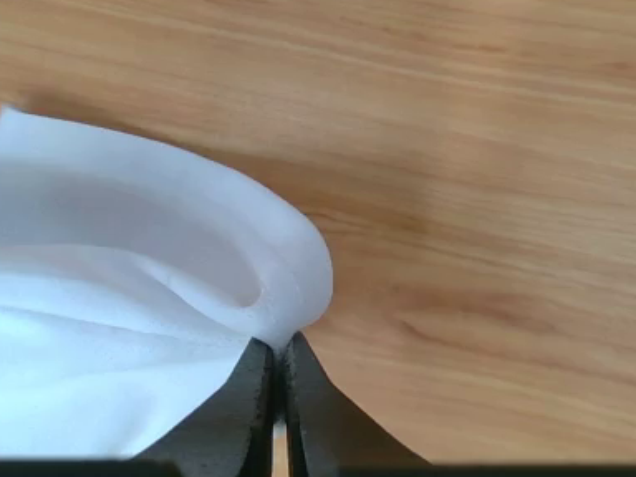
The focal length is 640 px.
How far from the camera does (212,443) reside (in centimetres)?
8.3

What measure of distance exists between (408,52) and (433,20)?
0.01 meters

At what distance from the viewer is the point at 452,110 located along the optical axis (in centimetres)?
18.5

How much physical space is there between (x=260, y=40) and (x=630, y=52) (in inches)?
3.97

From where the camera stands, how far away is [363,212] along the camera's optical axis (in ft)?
0.65

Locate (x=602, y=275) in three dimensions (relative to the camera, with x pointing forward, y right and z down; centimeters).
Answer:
(18.6, 8.1, 1.1)

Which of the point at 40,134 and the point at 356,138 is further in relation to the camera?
the point at 40,134

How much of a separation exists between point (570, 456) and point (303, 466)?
0.495ft

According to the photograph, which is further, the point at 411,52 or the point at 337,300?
the point at 337,300

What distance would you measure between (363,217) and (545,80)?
63mm

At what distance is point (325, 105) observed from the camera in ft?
0.63

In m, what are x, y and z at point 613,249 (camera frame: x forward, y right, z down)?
(0.183, 0.083, 0.003)

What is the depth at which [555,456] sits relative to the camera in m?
0.20

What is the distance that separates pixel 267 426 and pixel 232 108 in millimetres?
128

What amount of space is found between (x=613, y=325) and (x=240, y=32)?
0.455 ft

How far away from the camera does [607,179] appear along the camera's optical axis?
18.0 cm

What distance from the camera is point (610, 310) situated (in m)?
0.19

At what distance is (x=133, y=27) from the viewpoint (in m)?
0.20

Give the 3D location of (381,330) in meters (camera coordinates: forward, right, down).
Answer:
(0.203, 0.020, 0.029)

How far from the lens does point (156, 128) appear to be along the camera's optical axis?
205 mm
